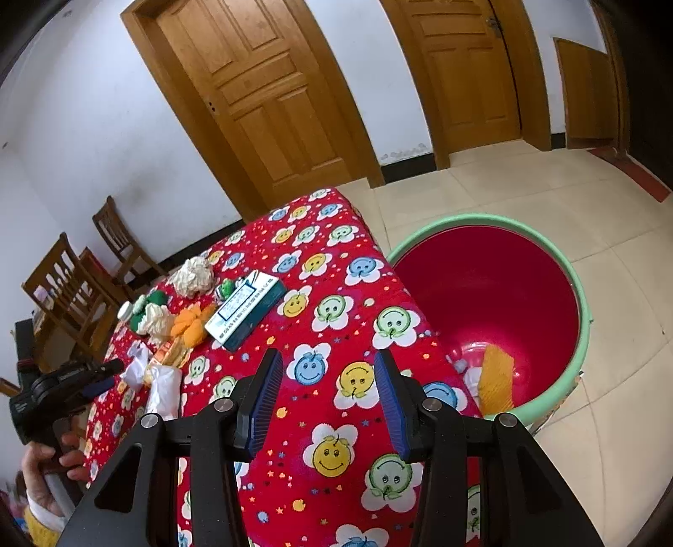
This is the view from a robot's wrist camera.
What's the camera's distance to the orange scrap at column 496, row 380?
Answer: Around 327 millimeters.
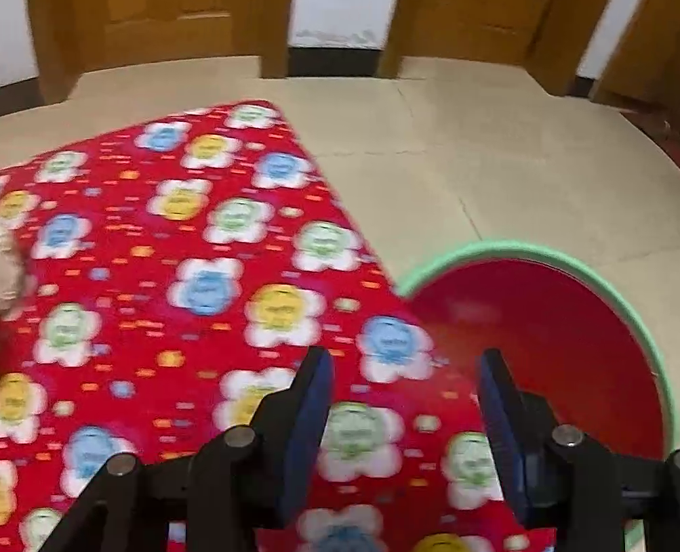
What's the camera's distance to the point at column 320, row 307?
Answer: Around 217 millimeters.
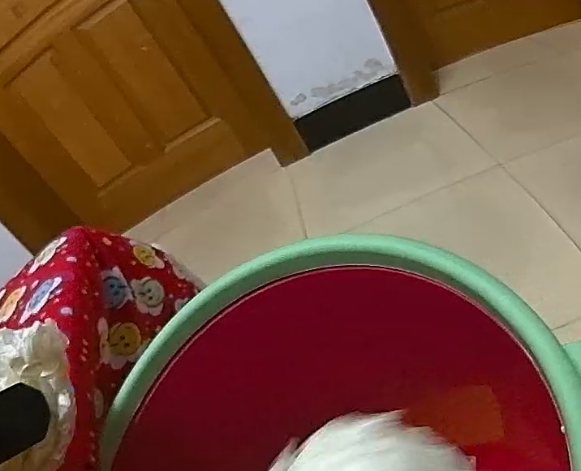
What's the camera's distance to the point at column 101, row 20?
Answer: Around 1447 millimeters.
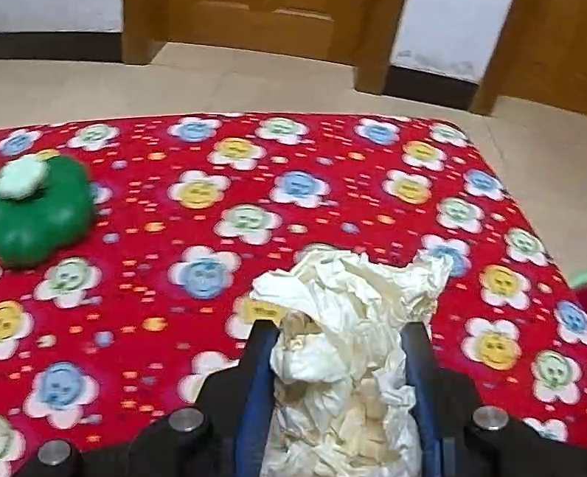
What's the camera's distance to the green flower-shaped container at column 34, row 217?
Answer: Around 255 millimeters.
